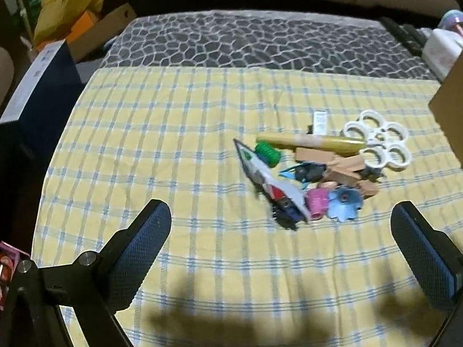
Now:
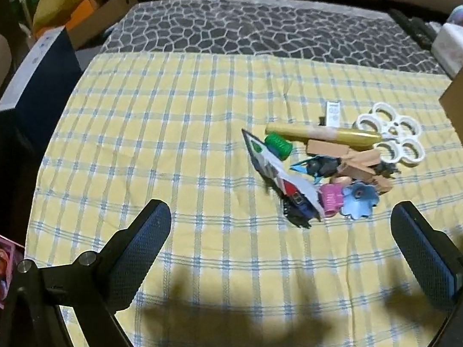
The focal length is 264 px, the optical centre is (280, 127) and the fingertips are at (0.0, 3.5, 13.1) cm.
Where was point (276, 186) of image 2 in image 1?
[265, 192]
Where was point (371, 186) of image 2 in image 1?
[355, 191]
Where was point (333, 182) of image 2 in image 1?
[320, 187]
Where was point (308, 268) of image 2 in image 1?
[296, 267]
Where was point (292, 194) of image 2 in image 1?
[279, 199]
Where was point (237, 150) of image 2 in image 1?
[229, 159]
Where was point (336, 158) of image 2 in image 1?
[322, 164]
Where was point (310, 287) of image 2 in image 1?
[297, 285]
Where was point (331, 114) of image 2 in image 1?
[318, 122]
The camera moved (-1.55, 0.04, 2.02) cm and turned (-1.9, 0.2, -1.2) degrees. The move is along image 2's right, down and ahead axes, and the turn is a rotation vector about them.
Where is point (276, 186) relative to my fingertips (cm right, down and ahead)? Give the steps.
In image 1: (265, 192)
Lens distortion: small
Without the rotation = (265, 192) rotated by (1.9, -0.2, 1.2) degrees = (263, 182)
Shift in x = 263 − 276 = -13 px
Pixels from centre = 263 − 280 = -17 px
Depth = (focal length × move right − pixels from centre × move ahead) / shift = (264 × (-1.55) − (-17) × 2.02) / (-13) = (-409.2 − (-34.34)) / (-13) = -374.86 / (-13) = 28.8 cm
Right of the camera ≈ -0.4 cm
Down from the camera ≈ 6.6 cm
Offset = (right, down, depth) − fingertips = (-0.4, 6.6, 28.8) − (0.0, 3.5, 13.1) = (-0.4, 3.1, 15.7) cm
Would closing now pinch that exact spot? no
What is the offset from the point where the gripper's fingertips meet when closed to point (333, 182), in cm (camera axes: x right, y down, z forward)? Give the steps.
In image 1: (320, 187)
Lens distortion: too large to triangulate
Estimated depth ≈ 29.7 cm
Right of the camera ≈ 6.2 cm
Down from the camera ≈ 6.4 cm
Offset = (right, down, depth) − fingertips = (6.2, 6.4, 29.7) − (0.0, 3.5, 13.1) = (6.2, 2.9, 16.6) cm
Would closing now pinch that exact spot? no
